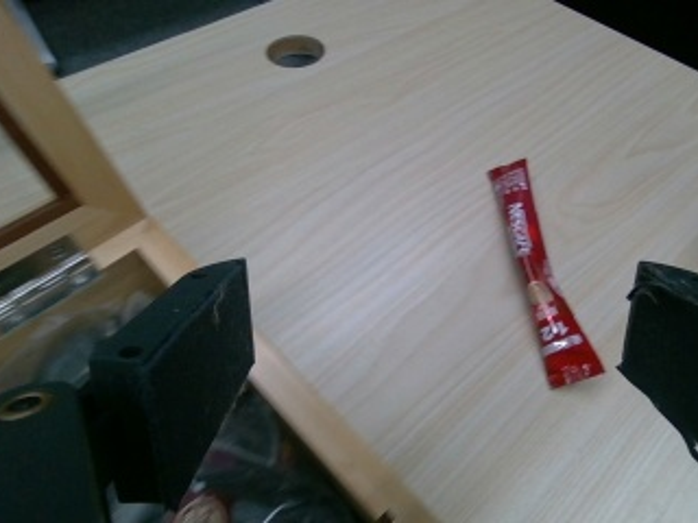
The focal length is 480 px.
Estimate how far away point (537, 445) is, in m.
0.223
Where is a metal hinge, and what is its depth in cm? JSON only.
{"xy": [29, 286], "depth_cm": 17.7}
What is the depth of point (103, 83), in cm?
37.3
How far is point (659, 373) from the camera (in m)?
0.087
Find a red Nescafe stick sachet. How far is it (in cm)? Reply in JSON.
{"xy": [568, 354], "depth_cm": 24.2}
